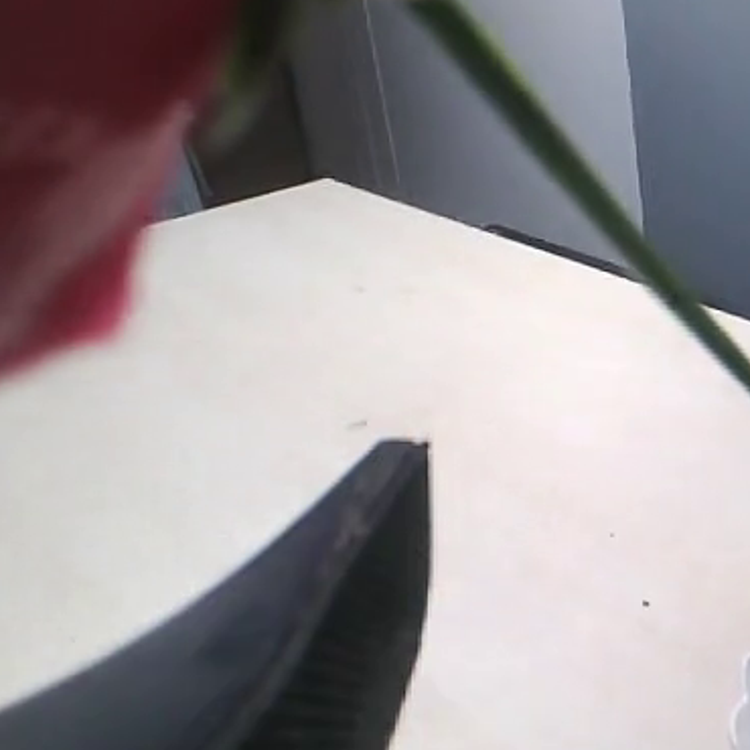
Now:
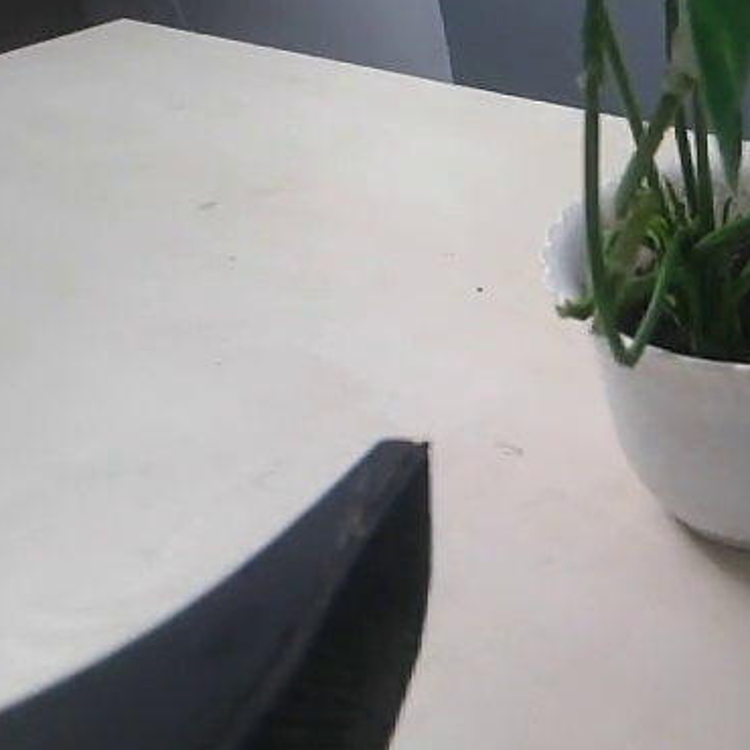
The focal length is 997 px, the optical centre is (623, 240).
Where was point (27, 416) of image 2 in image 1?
hidden
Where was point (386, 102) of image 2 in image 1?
[564, 302]
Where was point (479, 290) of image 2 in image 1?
[641, 605]
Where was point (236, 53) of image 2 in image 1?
[422, 226]
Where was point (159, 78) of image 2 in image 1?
[342, 248]
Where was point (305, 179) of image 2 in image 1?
[462, 400]
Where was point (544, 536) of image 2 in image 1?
out of view
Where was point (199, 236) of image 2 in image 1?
[336, 467]
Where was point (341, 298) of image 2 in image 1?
[474, 591]
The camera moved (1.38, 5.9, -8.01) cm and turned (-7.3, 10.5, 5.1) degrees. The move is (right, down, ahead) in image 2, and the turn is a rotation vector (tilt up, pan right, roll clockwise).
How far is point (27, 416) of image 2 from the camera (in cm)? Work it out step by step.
In image 1: hidden, so can't triangulate
Estimated depth ~ 36.9 cm
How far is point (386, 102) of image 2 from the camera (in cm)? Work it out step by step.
In image 1: (564, 302)
Lens distortion: small
Without the rotation = (564, 302) rotated by (7.3, -10.5, -5.1) degrees = (377, 188)
Parallax in y = 188 - 102 = 86 px
Pixels from centre = 188 - 240 = -52 px
Depth = (focal length * move down - pixels from centre * move ahead) / parallax = (997 * 5.9 - (-52) * (-8.01)) / 86 = (5882.3 - 416.52) / 86 = 5465.78 / 86 = 63.6 cm
